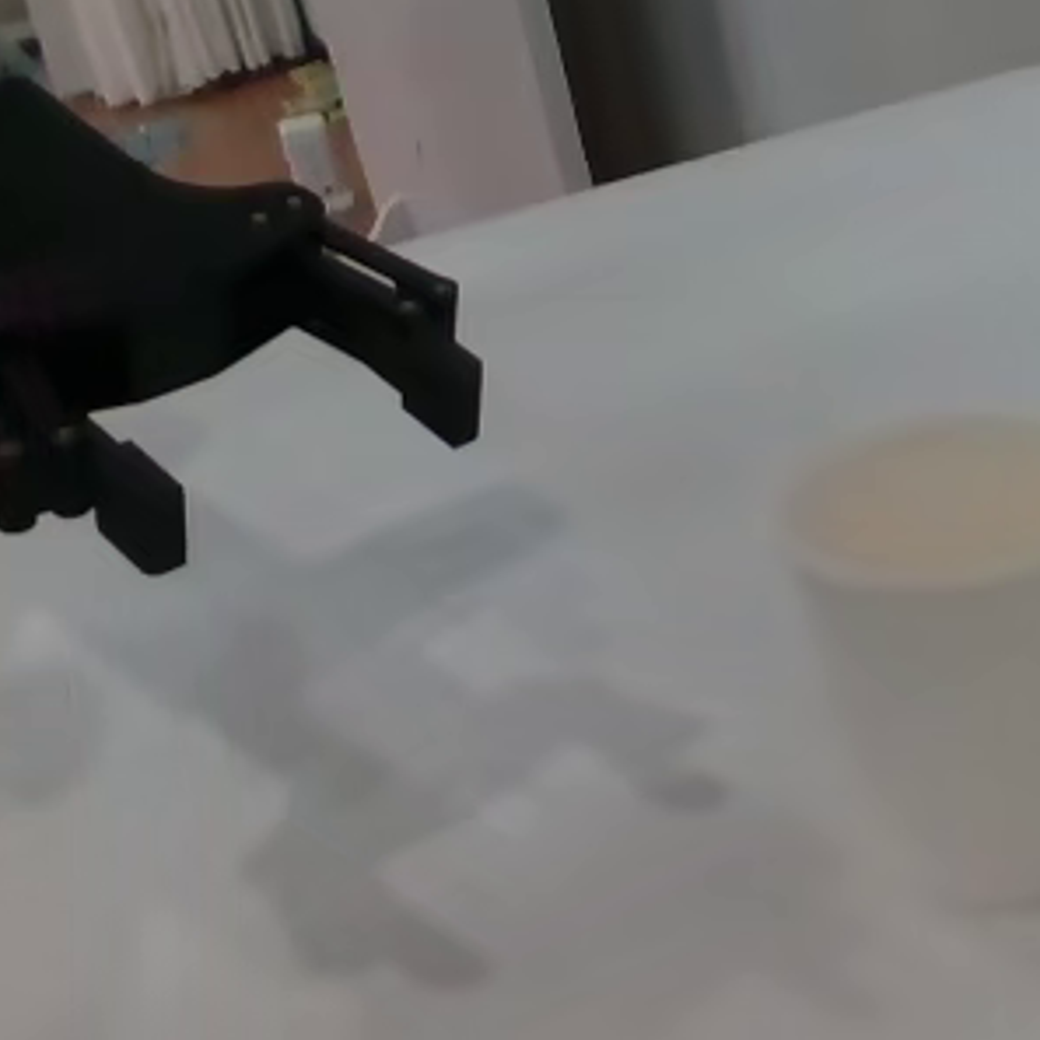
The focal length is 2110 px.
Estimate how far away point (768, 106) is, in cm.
162.6
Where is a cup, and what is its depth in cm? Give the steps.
Location: (968, 649)
Opposite edges: (952, 420), (976, 906)
Span in the image = √((976 − 952)² + (906 − 420)²) = 487 px
True span ≈ 9.8 cm
Distance from the camera = focal length × true span / span in the image = 2110 × 9.8 / 487 = 42.5 cm
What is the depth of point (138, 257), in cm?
43.2
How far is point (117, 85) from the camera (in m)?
3.41
